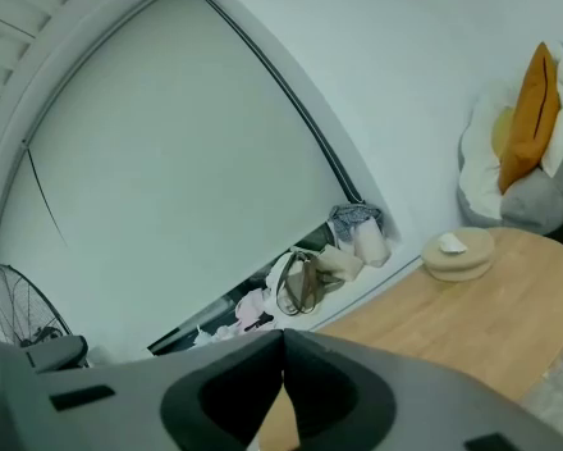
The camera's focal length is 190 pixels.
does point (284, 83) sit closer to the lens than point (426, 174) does No
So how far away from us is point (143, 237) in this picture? 95.8 cm
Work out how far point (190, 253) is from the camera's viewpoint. 100.0 cm
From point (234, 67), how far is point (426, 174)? 111.3 cm
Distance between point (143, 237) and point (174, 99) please 77.7 cm
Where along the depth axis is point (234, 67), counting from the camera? 88.0 cm
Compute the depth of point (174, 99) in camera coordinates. 87.6 cm
